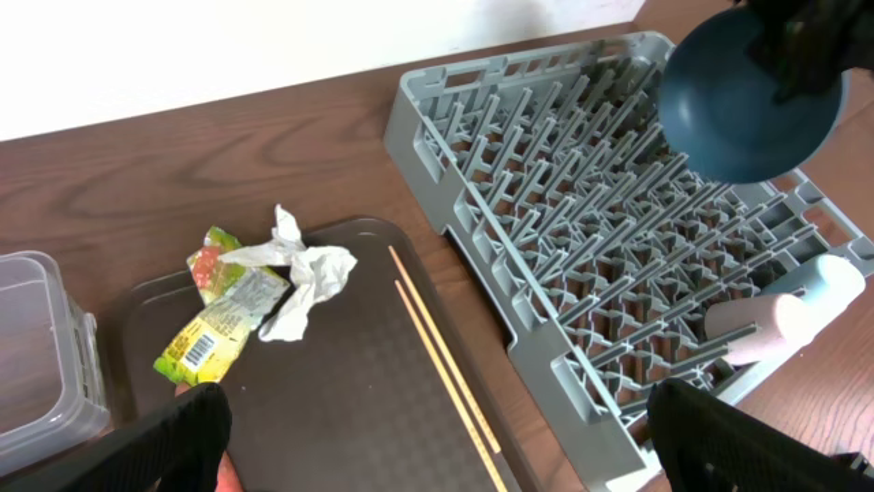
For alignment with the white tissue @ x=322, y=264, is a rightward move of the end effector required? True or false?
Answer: False
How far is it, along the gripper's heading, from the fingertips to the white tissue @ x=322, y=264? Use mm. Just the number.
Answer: 283
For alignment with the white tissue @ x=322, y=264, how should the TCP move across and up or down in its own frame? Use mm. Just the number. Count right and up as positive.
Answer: -106, -119
